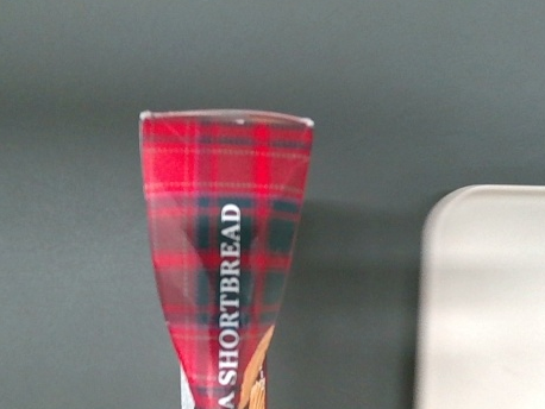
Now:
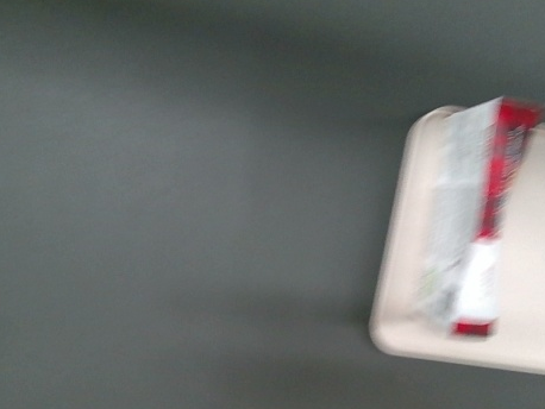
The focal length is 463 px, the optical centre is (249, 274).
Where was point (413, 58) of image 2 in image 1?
[403, 121]
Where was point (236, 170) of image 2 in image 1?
[156, 333]
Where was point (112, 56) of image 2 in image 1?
out of view
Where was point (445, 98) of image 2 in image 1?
[463, 171]
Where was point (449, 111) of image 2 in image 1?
[472, 190]
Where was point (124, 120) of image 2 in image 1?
out of view
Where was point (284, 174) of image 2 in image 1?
hidden
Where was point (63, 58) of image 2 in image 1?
out of view
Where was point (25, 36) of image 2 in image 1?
out of view
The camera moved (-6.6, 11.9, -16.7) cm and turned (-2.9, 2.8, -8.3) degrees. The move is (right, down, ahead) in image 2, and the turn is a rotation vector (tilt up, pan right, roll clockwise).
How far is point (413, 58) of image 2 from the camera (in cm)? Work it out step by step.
In image 1: (403, 121)
Lens distortion: small
Corrected for the turn = (403, 121) rotated by (2.9, -2.8, 8.3) degrees = (403, 120)
Disparity in y = 120 − 58 = 62 px
Pixels from centre = 120 − 274 = -154 px
Depth = (focal length × move down − pixels from centre × move ahead) / disparity = (463 × 11.9 − (-154) × (-16.7)) / 62 = (5509.7 − 2571.8) / 62 = 2937.9 / 62 = 47.4 cm
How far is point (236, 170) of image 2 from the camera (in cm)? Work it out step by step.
In image 1: (156, 333)
Lens distortion: small
Corrected for the turn = (156, 333) rotated by (2.9, -2.8, 8.3) degrees = (127, 294)
Disparity in y = 294 − 170 = 124 px
Pixels from centre = 294 − 274 = 20 px
Depth = (focal length × move down − pixels from centre × move ahead) / disparity = (463 × 11.9 − 20 × (-16.7)) / 124 = (5509.7 − (-334)) / 124 = 5843.7 / 124 = 47.1 cm
